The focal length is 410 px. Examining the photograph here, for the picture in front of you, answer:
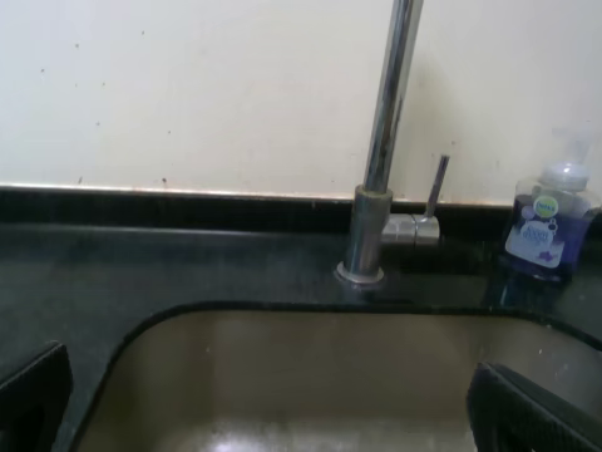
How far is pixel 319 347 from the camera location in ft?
1.006

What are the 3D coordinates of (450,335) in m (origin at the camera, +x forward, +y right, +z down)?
(0.324, 0.115, 0.085)

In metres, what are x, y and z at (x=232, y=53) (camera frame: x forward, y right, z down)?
(0.378, -0.064, -0.161)

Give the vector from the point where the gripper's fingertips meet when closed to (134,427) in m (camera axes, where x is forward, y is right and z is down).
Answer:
(0.140, -0.093, 0.091)

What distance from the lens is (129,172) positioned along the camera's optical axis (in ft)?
1.386

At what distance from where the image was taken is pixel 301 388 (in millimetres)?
273

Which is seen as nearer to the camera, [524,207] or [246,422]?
[246,422]

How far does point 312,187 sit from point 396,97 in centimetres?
15.3

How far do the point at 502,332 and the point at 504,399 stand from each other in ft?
0.904

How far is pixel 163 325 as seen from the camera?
301mm

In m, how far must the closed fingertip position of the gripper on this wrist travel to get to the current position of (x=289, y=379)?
0.197

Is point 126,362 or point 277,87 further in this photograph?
point 277,87

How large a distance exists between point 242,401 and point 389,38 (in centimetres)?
27.1

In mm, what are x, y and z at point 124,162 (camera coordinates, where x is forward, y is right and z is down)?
(418, -186, -67)

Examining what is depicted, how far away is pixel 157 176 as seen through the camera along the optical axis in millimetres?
426

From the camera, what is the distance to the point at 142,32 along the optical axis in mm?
367

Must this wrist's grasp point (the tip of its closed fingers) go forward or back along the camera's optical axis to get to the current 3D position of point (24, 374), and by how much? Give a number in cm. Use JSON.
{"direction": "back", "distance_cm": 2.2}

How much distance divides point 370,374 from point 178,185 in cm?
27.3

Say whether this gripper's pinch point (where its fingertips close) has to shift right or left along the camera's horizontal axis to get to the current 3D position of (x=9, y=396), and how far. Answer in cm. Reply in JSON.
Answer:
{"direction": "left", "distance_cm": 4.6}

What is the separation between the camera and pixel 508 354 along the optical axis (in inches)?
12.34

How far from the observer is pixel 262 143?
41.7 cm

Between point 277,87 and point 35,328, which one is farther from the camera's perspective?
point 277,87

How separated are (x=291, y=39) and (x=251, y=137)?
98mm

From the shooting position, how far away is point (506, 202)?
1.461ft

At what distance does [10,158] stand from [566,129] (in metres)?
0.569
